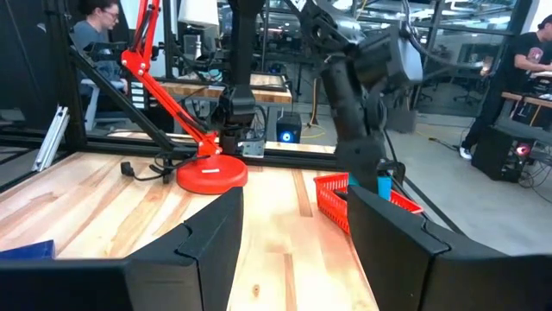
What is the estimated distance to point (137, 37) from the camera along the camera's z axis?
0.53m

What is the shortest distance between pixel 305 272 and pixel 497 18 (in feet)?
17.58

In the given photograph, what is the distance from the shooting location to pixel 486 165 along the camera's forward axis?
3011 mm

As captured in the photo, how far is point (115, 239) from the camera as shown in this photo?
0.40 meters

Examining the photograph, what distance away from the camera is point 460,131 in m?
4.41

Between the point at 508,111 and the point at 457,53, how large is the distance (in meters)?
1.45

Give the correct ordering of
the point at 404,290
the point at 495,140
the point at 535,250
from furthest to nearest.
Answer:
the point at 495,140, the point at 535,250, the point at 404,290

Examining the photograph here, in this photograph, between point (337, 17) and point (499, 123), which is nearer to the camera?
point (337, 17)

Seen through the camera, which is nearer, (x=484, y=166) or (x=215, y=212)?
(x=215, y=212)

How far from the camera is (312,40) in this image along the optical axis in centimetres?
39.8

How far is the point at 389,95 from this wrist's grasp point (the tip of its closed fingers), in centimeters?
30.2

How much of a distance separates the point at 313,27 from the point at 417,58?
0.14 meters

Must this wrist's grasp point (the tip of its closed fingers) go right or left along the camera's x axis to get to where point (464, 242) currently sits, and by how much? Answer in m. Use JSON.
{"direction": "right", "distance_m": 0.032}

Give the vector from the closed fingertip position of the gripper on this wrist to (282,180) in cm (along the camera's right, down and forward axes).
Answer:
(0.8, 4.2, 50.9)

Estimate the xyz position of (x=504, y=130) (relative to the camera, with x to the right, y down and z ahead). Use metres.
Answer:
(2.402, -0.231, 2.898)

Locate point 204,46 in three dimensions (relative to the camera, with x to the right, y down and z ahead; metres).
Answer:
(-0.451, -0.695, 1.828)

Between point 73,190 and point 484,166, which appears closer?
point 73,190

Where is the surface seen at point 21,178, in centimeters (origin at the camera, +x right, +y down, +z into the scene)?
(-47.5, 4.8, 52.5)

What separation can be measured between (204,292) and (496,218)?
2.81 m

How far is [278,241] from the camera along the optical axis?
427 mm

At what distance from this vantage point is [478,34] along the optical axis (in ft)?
13.64

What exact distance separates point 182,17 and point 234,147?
4.761 ft

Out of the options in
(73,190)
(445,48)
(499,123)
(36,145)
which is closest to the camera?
(73,190)

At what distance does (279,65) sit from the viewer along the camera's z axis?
4243 mm

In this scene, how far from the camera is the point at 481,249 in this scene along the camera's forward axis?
6.1 cm

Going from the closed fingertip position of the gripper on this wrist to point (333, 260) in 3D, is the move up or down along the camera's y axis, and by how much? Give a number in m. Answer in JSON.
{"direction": "down", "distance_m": 0.133}

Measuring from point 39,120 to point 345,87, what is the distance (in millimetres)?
742
